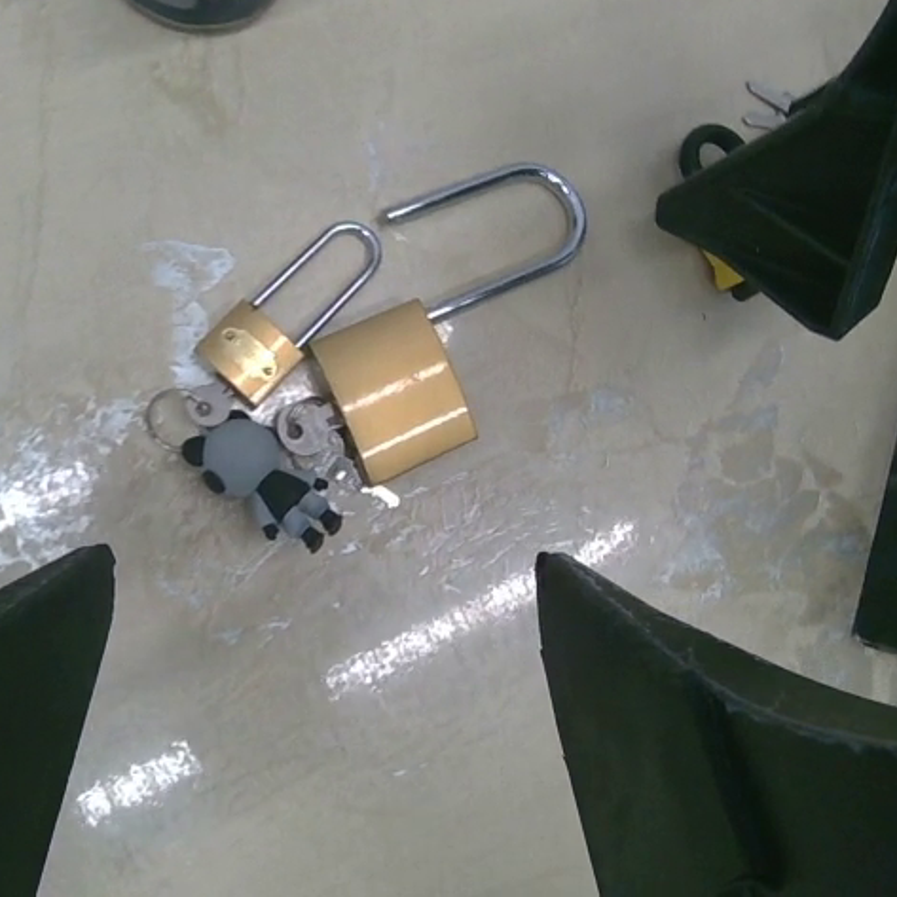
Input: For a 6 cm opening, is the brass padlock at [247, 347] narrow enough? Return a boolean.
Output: true
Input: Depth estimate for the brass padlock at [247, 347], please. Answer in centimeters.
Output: 25.7
